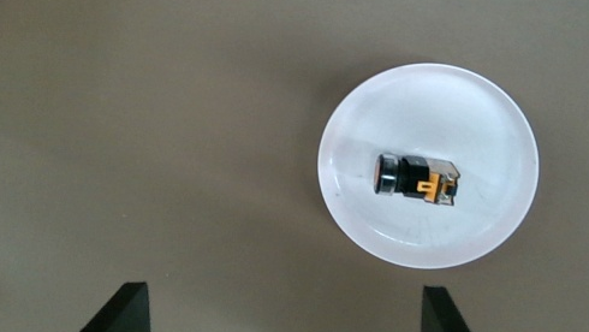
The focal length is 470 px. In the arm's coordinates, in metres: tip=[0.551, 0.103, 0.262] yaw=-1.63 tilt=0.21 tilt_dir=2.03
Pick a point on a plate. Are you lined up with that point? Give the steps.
Plate: at (430, 111)
Where the gripper would land: (359, 131)
Error right in the picture ≈ 0.061 m
Error up in the picture ≈ 0.021 m
Picture right, in the arm's axes = (cos(yaw), sin(yaw)) = (cos(-1.63), sin(-1.63)) = (-0.059, -0.998)
Picture up, in the arm's axes = (-sin(yaw), cos(yaw)) = (0.998, -0.059)
Move = error right × picture right + error up × picture up = 0.061 × (-0.059, -0.998) + 0.021 × (0.998, -0.059) = (0.017, -0.062) m
Goal = tip + move = (0.551, 0.103) + (0.017, -0.062) = (0.568, 0.041) m
Length of the move = √(0.017² + (-0.062)²) = 0.064 m
Lined up (within 0.02 m)? 0.064 ≥ 0.02, so no
